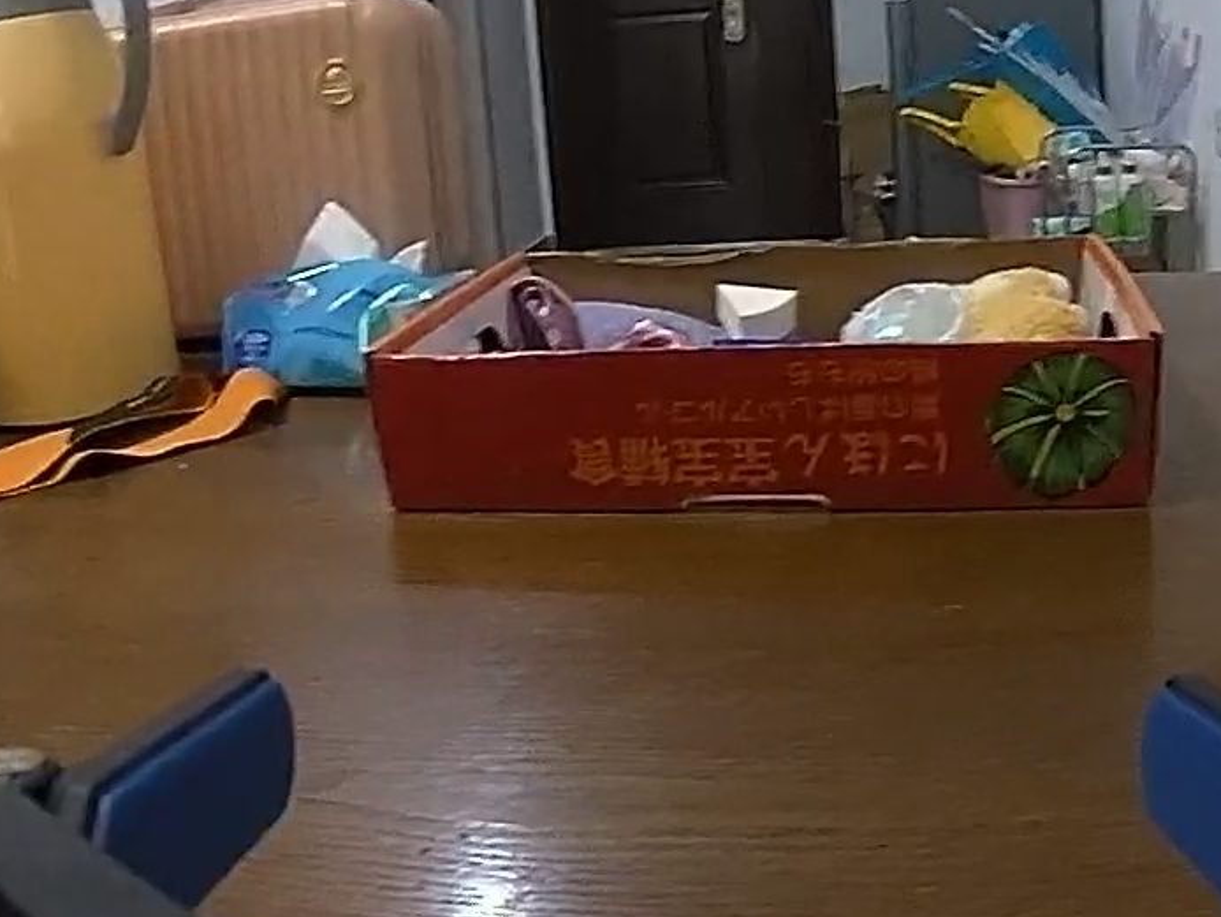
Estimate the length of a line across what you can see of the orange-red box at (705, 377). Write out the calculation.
Real size ≈ 32.3 cm
Opposite edges: (368, 381), (1160, 372)
Apparent size = √((1160 − 368)² + (381 − 372)²) = 792 px
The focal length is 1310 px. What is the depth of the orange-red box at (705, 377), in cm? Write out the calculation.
Depth = focal length × real size ÷ apparent size = 1310 × 32.3 ÷ 792 = 53.4 cm
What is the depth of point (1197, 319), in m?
0.789
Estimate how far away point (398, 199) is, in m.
0.851
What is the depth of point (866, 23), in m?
4.936
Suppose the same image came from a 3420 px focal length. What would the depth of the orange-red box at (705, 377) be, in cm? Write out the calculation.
Depth = focal length × real size ÷ apparent size = 3420 × 32.3 ÷ 792 = 139.5 cm
